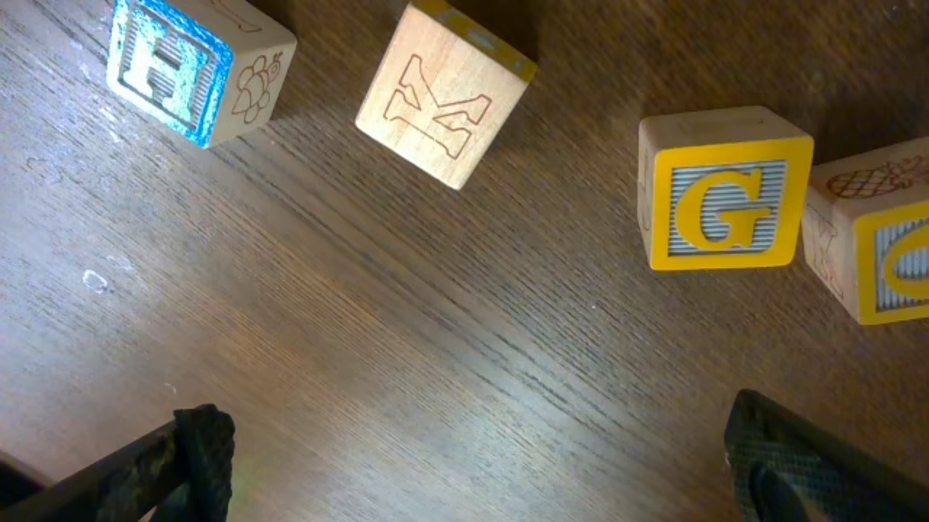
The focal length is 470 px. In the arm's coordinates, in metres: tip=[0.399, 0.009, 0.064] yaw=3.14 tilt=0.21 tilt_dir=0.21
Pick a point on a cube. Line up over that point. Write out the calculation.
Cube: at (723, 158)
Where the gripper would land: (506, 263)
Offset right in the picture ≈ 0.049 m
Offset up in the picture ≈ 0.047 m
Picture right, in the arm's axes = (cos(yaw), sin(yaw)) = (cos(3.14), sin(3.14)) = (-1.000, 0.002)
Picture up, in the arm's axes = (-sin(yaw), cos(yaw)) = (-0.002, -1.000)
Move = offset right * picture right + offset up * picture up = 0.049 * (-1.000, 0.002) + 0.047 * (-0.002, -1.000) = (-0.049, -0.047) m
New position = tip + move = (0.399, 0.009) + (-0.049, -0.047) = (0.350, -0.038) m
Length of the move = sqrt((-0.049)^2 + (-0.047)^2) = 0.068 m
Lined up before the move (within 0.02 m)? 0.068 >= 0.02, so no
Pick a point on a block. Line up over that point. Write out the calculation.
Block: at (453, 77)
Where the gripper would land: (506, 263)
Offset right in the picture ≈ -0.010 m
Offset up in the picture ≈ 0.061 m
Picture right, in the arm's axes = (cos(yaw), sin(yaw)) = (cos(3.14), sin(3.14)) = (-1.000, 0.002)
Picture up, in the arm's axes = (-sin(yaw), cos(yaw)) = (-0.002, -1.000)
Move = offset right * picture right + offset up * picture up = -0.010 * (-1.000, 0.002) + 0.061 * (-0.002, -1.000) = (0.010, -0.061) m
New position = tip + move = (0.399, 0.009) + (0.010, -0.061) = (0.409, -0.052) m
Length of the move = sqrt(0.010^2 + (-0.061)^2) = 0.062 m
Lined up before the move (within 0.02 m)? 0.062 >= 0.02, so no
